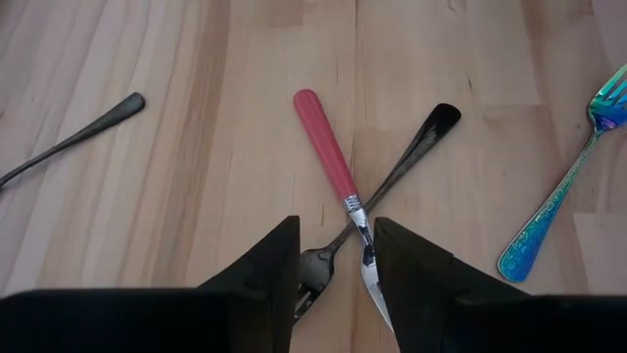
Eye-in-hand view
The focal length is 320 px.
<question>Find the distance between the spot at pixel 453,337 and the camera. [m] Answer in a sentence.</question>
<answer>The image puts the spot at pixel 453,337 at a depth of 0.060 meters.</answer>
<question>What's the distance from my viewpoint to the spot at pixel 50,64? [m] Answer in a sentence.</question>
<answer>In camera coordinates, the spot at pixel 50,64 has a depth of 0.304 meters.</answer>
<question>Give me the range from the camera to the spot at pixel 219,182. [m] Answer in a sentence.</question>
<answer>Measured from the camera, the spot at pixel 219,182 is 0.239 meters away.</answer>
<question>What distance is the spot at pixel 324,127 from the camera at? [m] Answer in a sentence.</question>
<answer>Measured from the camera, the spot at pixel 324,127 is 0.239 meters away.</answer>
